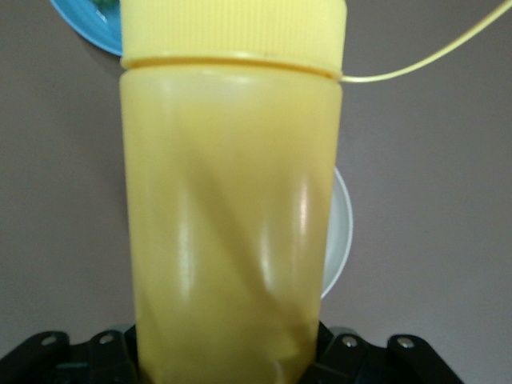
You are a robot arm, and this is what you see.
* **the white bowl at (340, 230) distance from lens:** 29.6 centimeters
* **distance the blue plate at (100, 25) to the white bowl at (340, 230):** 28.8 centimeters
